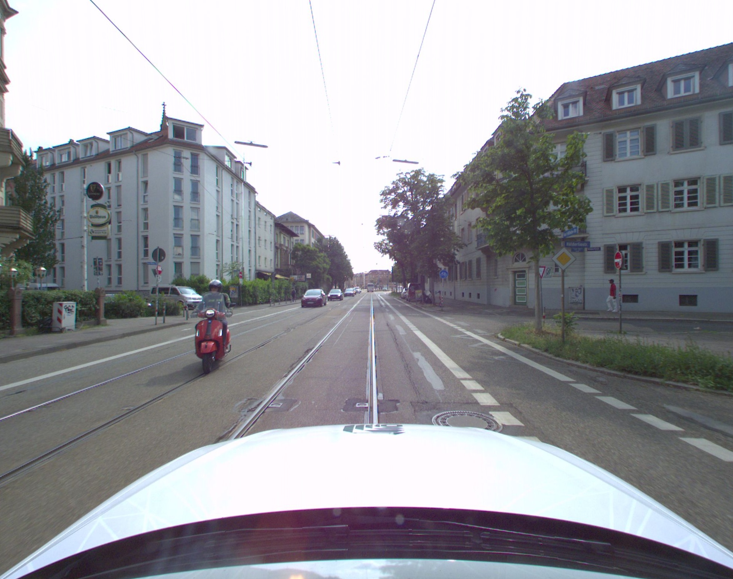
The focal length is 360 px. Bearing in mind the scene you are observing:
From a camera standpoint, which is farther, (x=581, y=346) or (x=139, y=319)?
(x=139, y=319)

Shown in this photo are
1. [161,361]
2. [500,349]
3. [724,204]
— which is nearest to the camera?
[161,361]

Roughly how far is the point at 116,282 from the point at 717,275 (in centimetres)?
4836

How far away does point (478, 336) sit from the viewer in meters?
11.3

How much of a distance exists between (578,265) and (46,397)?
965 inches

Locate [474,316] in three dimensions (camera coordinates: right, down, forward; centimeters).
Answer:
(590, 145, 1984)

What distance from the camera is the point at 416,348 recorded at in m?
8.93

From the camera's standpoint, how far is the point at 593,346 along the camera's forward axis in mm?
7740

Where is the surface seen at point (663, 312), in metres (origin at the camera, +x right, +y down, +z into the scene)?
(15.46, 1.21, 18.89)

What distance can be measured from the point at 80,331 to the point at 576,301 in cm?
2459

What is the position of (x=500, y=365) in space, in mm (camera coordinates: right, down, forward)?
(2552, 1429, 6914)

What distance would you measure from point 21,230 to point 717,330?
2786 cm

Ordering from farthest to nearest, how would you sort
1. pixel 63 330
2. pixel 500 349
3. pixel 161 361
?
1. pixel 63 330
2. pixel 500 349
3. pixel 161 361

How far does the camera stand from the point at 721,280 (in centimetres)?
1892

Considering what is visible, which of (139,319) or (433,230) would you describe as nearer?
(139,319)

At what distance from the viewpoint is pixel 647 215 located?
20335 mm

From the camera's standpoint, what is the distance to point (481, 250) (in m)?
27.9

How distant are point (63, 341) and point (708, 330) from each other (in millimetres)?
20182

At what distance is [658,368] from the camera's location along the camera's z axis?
6.30 metres

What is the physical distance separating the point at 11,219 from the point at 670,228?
32.9 metres

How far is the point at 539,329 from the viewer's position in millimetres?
10795

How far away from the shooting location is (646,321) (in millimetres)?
15935

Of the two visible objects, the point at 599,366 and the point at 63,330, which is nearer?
the point at 599,366
